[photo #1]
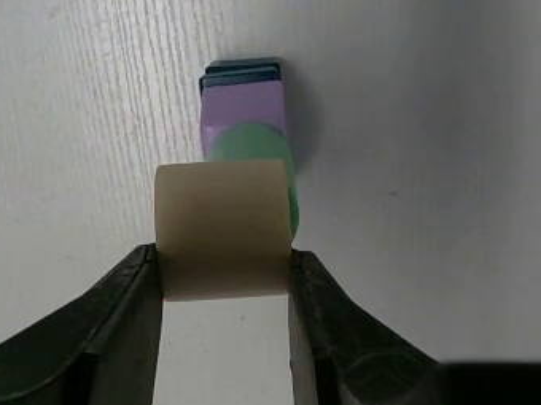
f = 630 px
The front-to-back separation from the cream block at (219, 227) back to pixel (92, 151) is 147 millimeters.
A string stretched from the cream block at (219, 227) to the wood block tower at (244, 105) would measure 93 millimeters.
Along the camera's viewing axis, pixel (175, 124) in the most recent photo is 283 millimeters out.
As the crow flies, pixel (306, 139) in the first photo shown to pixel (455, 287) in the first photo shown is 103 millimeters.
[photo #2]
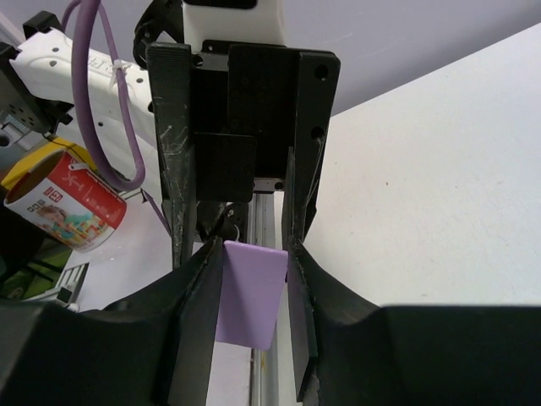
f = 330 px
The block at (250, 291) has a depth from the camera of 155 millimeters.
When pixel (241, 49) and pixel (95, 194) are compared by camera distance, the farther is pixel (95, 194).
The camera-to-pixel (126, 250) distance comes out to 805 millimeters.
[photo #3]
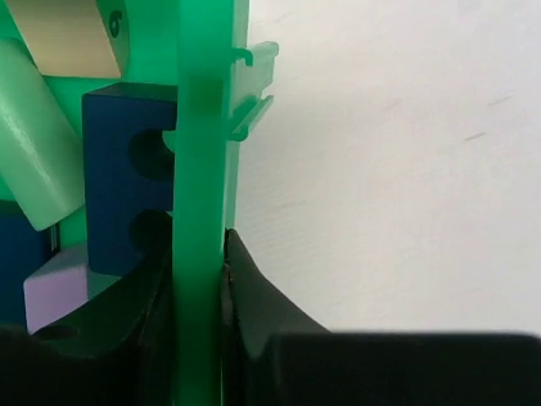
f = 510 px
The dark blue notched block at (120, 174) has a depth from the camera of 148 millimeters.
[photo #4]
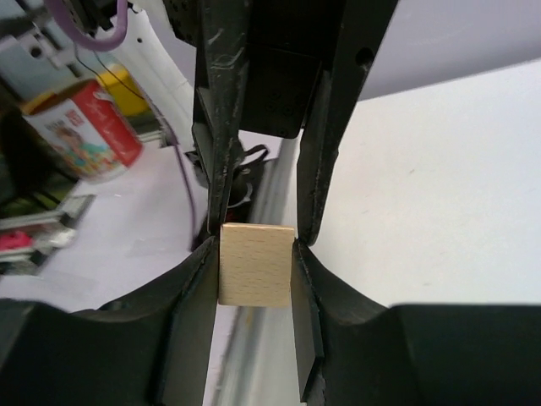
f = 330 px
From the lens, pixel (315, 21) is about 149 millimeters away.
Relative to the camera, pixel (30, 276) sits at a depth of 705 millimeters.
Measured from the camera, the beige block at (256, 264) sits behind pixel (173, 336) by 60 millimeters.
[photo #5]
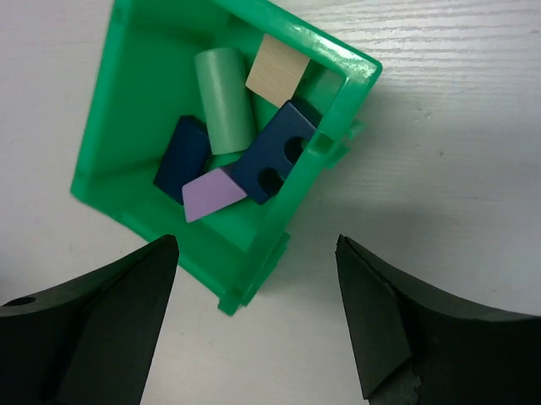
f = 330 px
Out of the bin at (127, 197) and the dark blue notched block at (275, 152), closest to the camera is the dark blue notched block.
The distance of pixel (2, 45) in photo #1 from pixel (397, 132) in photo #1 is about 181 millimeters.
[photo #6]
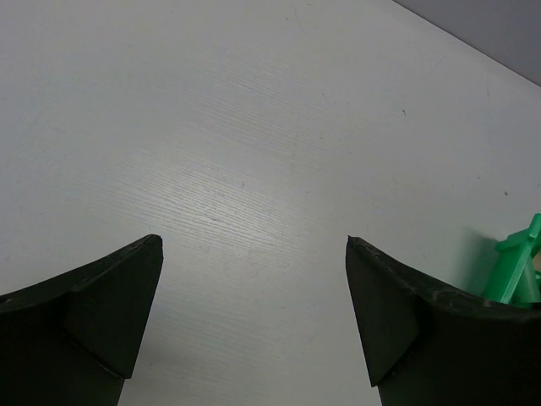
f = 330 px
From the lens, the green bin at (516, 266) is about 380 millimeters away.
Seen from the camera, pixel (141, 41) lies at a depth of 370 millimeters.
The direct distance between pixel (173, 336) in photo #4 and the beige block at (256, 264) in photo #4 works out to 63 millimeters.
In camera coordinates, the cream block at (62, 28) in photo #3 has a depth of 147 millimeters.
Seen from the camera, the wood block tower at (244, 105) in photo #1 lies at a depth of 224 millimeters.
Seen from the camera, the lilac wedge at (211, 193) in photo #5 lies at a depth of 217 millimeters.
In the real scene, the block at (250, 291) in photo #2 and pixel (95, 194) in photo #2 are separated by 831 millimeters, point to point.
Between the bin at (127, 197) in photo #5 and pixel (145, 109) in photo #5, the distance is 70 millimeters.
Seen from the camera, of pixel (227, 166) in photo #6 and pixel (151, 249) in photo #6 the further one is pixel (227, 166) in photo #6.
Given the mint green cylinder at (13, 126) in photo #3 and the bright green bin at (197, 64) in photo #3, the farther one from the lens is the mint green cylinder.
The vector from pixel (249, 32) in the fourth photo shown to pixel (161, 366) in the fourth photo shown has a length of 144 millimeters.
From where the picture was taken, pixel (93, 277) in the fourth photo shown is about 623 millimeters away.
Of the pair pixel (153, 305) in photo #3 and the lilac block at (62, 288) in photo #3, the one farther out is the lilac block at (62, 288) in photo #3.
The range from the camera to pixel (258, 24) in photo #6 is 417 millimeters.
